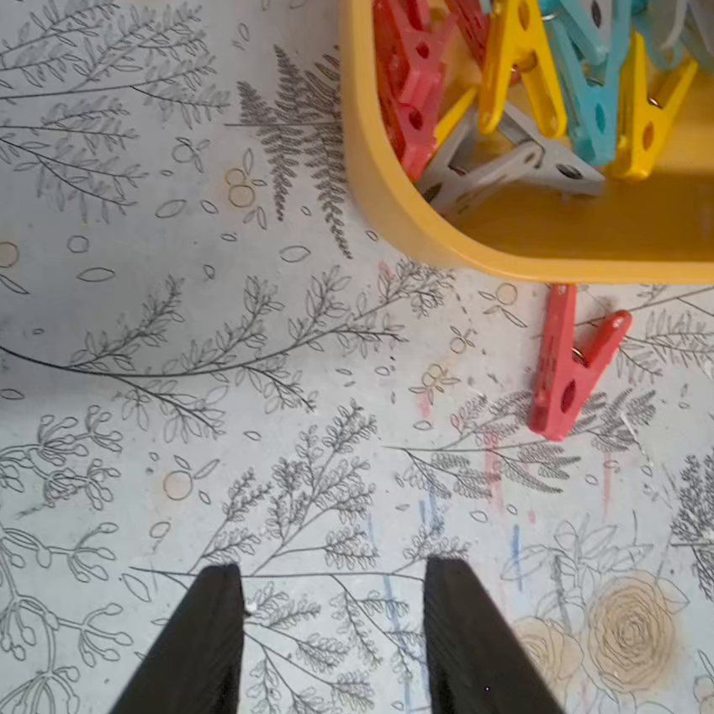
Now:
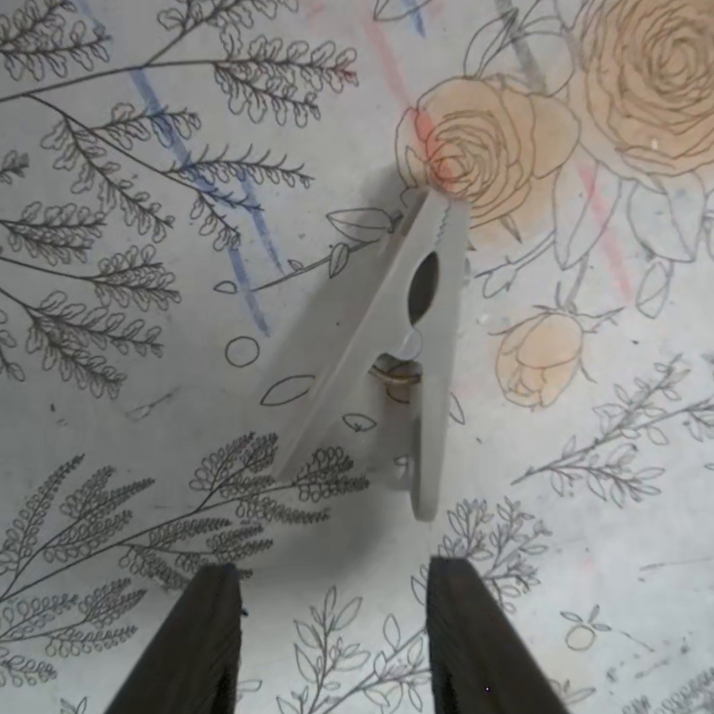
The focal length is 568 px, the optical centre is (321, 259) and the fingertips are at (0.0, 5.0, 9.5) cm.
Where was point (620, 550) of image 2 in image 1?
out of view
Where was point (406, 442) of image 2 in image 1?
out of view
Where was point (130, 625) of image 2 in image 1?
out of view
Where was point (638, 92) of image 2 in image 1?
[611, 644]
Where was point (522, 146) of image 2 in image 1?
[555, 660]
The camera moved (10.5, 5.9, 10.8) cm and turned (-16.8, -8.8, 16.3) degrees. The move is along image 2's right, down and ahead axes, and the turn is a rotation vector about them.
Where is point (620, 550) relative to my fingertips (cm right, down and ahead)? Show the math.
Same point in image 1: out of view, so can't triangulate
Depth ≈ 11.4 cm
Right of the camera ≈ 6.0 cm
Down from the camera ≈ 5.5 cm
From the fingertips = (right, down, depth) − fingertips = (6.0, 5.5, 11.4) − (0.0, 5.0, 9.5) = (6.0, 0.5, 1.9) cm
Between the fingers? no
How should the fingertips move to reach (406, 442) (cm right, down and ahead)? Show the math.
Same point in image 1: out of view, so can't triangulate
Depth ≈ 10.9 cm
Right of the camera ≈ 1.6 cm
Down from the camera ≈ 3.3 cm
From the fingertips = (right, down, depth) − fingertips = (1.6, 3.3, 10.9) − (0.0, 5.0, 9.5) = (1.6, -1.7, 1.4) cm
Between the fingers? no
